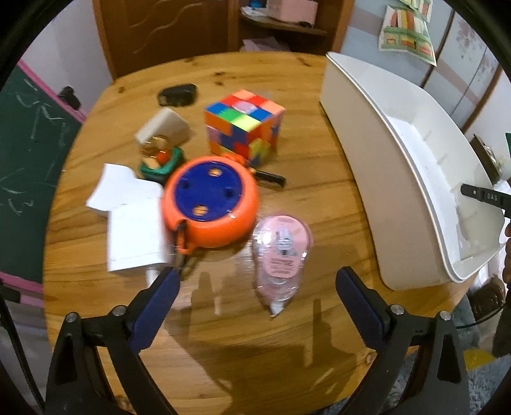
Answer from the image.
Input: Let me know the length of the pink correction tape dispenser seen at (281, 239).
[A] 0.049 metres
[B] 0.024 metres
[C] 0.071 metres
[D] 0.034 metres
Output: C
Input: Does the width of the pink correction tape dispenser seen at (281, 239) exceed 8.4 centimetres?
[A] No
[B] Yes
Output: A
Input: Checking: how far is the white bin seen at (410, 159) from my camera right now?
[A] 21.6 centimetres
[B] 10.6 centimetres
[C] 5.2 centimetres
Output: B
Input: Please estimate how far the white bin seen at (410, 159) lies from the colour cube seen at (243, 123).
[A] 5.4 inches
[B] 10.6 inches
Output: A
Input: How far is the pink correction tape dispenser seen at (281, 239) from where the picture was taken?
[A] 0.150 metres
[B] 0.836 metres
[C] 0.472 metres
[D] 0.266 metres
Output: A
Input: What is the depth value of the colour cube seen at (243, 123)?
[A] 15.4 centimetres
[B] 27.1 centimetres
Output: A
